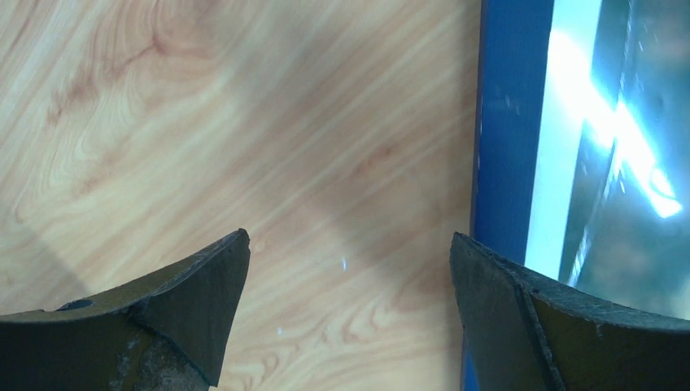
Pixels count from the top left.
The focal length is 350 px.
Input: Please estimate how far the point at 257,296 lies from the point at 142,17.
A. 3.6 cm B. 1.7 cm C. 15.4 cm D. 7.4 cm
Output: C.
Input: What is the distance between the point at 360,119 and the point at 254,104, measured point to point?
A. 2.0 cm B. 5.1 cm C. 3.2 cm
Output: B.
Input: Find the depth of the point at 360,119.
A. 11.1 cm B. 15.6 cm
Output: B.
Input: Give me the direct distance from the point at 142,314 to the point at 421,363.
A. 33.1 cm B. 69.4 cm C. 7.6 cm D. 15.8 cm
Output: D.
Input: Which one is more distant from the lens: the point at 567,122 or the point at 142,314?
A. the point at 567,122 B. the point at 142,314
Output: A.
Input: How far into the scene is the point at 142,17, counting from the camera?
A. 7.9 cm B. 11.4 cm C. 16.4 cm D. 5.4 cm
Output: C.
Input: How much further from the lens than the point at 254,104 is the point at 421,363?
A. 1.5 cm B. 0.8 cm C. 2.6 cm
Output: C.
